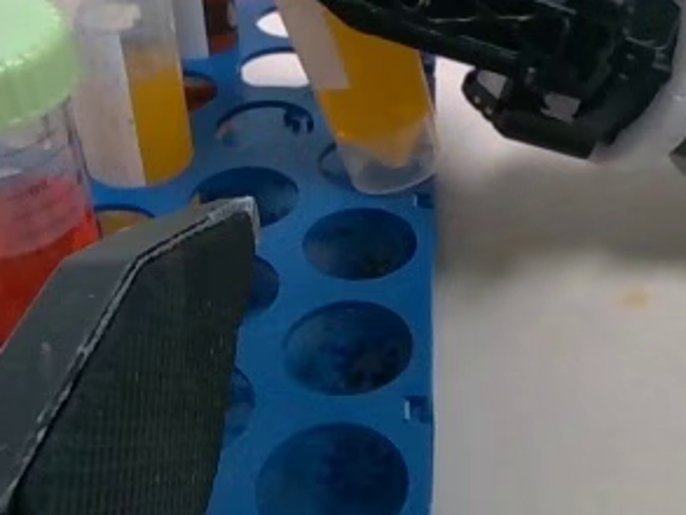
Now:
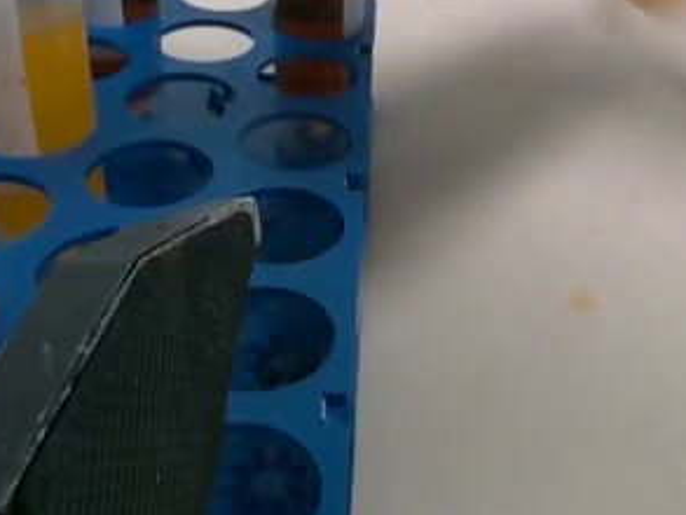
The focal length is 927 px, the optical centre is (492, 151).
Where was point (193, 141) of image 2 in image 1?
[277, 166]
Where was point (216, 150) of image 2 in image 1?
[299, 174]
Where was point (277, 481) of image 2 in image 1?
[367, 471]
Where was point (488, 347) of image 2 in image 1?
[549, 345]
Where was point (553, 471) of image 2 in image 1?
[611, 458]
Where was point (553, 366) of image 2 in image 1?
[609, 361]
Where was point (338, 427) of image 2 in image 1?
[420, 425]
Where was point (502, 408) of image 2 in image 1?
[563, 401]
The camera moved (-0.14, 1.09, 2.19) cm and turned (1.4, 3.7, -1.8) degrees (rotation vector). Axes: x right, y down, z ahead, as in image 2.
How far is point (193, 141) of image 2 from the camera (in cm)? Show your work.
In image 1: (277, 166)
Lens distortion: small
Without the rotation = (277, 166) rotated by (-1.4, -3.7, 1.8) degrees = (212, 181)
Parallax in y = 181 - 141 = 40 px
Pixels from centre = 181 - 151 = 30 px
Depth = (focal length × move down - pixels from centre × move ahead) / parallax = (927 × 1.09 - 30 × 2.19) / 40 = (1010.43 - 65.7) / 40 = 944.73 / 40 = 23.6 cm
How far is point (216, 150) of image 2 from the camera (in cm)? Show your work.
In image 1: (299, 174)
Lens distortion: small
Without the rotation = (299, 174) rotated by (-1.4, -3.7, 1.8) degrees = (234, 190)
Parallax in y = 190 - 150 = 40 px
Pixels from centre = 190 - 151 = 39 px
Depth = (focal length × move down - pixels from centre × move ahead) / parallax = (927 × 1.09 - 39 × 2.19) / 40 = (1010.43 - 85.41) / 40 = 925.02 / 40 = 23.1 cm
